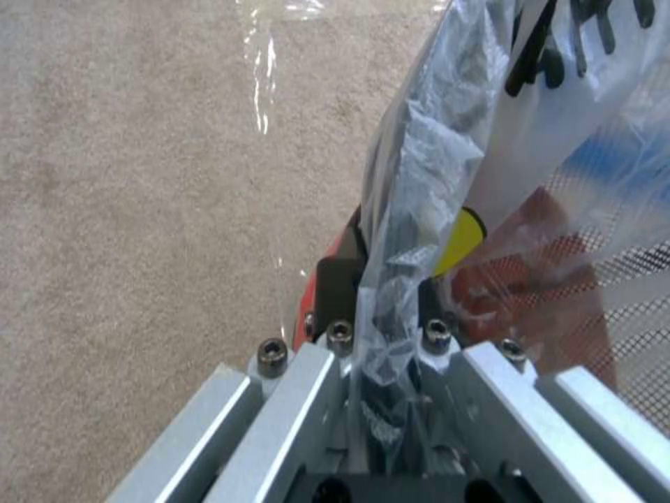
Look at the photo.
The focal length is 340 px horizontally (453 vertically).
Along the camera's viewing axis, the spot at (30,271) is 35.7 centimetres out.
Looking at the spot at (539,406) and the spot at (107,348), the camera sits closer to the spot at (539,406).
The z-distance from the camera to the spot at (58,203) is 38.1 centimetres.
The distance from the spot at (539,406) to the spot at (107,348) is 40.1 centimetres.
